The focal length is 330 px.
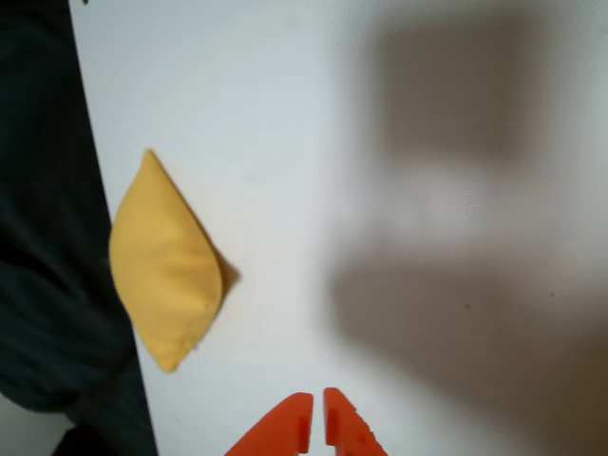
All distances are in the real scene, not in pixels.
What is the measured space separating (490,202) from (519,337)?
0.141 feet

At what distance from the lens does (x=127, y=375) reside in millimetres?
483

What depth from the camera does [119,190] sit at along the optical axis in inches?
7.95

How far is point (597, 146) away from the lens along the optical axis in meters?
0.077

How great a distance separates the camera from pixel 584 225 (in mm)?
84

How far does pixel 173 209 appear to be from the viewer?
16.3 cm

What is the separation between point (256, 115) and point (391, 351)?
4.10 inches

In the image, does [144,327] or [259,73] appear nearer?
[259,73]

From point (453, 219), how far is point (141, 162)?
0.496 ft

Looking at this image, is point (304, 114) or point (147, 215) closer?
point (304, 114)

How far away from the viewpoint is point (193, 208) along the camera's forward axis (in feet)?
0.535

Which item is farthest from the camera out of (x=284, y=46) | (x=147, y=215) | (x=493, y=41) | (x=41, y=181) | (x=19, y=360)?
(x=19, y=360)

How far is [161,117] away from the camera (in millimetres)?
156

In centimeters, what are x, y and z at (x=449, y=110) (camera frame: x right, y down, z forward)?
(4.1, -3.4, 9.2)

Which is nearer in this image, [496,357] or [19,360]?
[496,357]

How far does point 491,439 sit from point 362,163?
0.107m

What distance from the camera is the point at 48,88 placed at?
0.923 ft

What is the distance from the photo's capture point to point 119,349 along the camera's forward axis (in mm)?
435

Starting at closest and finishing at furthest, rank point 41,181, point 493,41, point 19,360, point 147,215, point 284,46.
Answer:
point 493,41 < point 284,46 < point 147,215 < point 41,181 < point 19,360

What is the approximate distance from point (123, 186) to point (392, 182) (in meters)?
0.164

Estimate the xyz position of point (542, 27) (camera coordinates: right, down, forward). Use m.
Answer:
(0.057, -0.048, 0.076)

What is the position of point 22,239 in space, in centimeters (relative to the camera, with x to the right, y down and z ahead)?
(-29.9, 0.7, 35.1)

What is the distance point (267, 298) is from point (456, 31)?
4.81 inches
